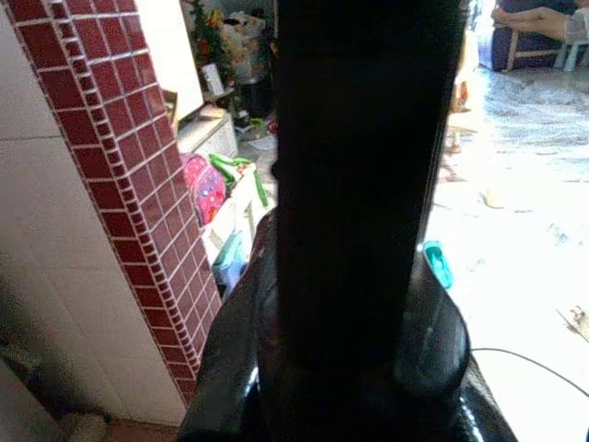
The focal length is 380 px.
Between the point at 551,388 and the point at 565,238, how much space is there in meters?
0.658

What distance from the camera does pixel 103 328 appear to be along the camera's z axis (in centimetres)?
76.9

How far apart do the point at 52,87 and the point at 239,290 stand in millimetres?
536

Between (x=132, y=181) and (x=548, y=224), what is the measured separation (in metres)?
1.491

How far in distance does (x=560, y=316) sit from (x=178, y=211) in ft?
3.560

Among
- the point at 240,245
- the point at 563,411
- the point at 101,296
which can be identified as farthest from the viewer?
the point at 240,245

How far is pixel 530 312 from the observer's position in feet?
3.571

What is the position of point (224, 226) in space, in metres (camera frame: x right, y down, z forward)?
(-0.195, 0.021, 1.007)

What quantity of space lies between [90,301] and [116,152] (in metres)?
0.353

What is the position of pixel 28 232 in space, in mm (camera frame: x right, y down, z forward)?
(-474, 24, 660)

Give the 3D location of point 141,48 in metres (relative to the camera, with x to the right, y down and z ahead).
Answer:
(-0.248, -0.273, 0.596)

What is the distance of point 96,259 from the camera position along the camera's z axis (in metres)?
0.656

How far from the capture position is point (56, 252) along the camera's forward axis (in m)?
0.673

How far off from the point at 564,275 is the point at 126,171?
1304mm

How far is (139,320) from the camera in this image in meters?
0.725

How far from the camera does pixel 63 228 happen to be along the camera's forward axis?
25.04 inches

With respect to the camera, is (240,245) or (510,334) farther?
(240,245)

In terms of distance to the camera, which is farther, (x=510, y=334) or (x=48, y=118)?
(x=510, y=334)

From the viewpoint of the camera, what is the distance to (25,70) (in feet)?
1.590

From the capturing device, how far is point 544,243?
1.333m

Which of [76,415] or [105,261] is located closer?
[105,261]

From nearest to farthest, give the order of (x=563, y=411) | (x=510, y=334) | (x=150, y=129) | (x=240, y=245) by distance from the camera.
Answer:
1. (x=150, y=129)
2. (x=563, y=411)
3. (x=510, y=334)
4. (x=240, y=245)

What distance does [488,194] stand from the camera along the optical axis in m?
1.606
